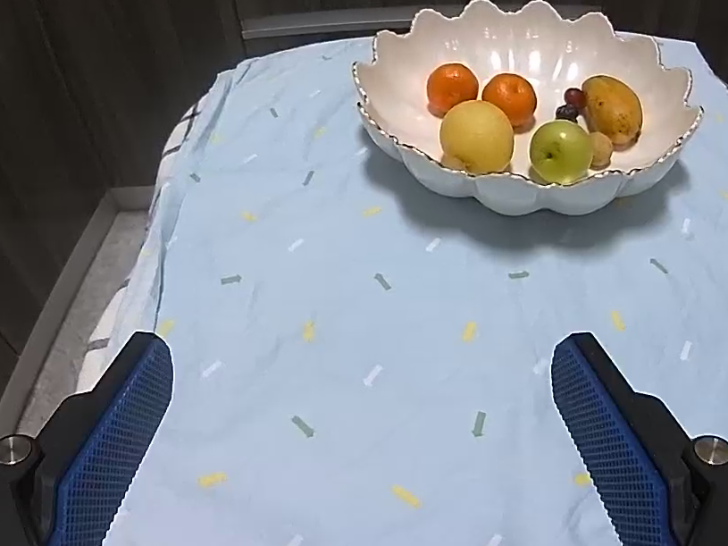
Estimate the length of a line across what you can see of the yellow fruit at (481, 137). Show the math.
Real size ≈ 5.4 cm
Opposite edges: (439, 137), (514, 137)
Apparent size = 514 − 439 = 75 px
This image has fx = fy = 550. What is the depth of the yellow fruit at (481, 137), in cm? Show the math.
Distance from the camera = focal length × real size ÷ apparent size = 550 × 5.4 ÷ 75 = 39.6 cm
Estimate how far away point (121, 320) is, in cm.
33.4
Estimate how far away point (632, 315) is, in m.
0.306
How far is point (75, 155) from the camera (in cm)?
97.2
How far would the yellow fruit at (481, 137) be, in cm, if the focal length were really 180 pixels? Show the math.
Distance from the camera = focal length × real size ÷ apparent size = 180 × 5.4 ÷ 75 = 13.0 cm
